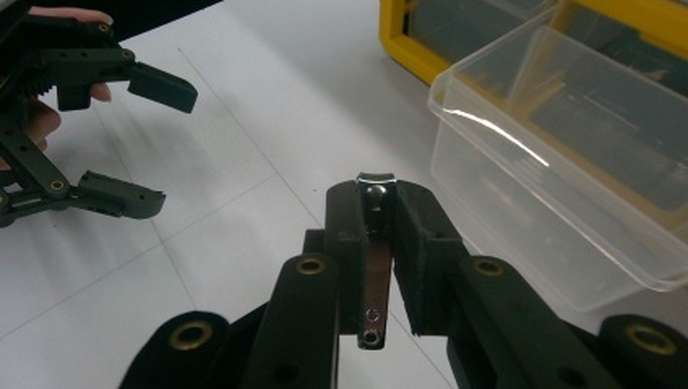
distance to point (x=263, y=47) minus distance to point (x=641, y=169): 6.2 inches
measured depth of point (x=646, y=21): 6.1 inches
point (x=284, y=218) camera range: 9.6 inches
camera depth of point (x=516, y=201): 7.3 inches
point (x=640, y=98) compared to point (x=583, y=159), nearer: Point (x=640, y=98)
